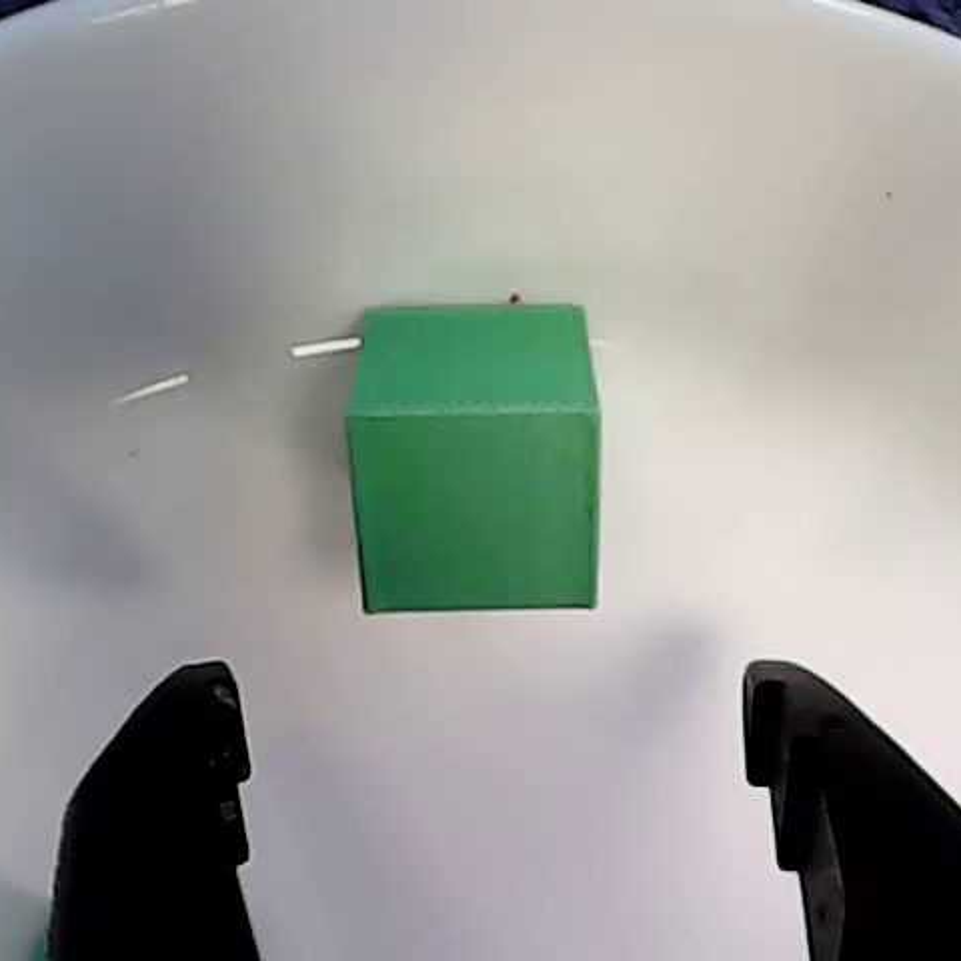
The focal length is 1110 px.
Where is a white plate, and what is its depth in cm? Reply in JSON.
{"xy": [859, 255], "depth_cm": 9.8}
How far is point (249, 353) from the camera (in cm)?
10.0
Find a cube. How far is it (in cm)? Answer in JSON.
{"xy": [473, 411], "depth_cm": 8.8}
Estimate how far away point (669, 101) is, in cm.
8.6
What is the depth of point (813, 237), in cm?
9.6
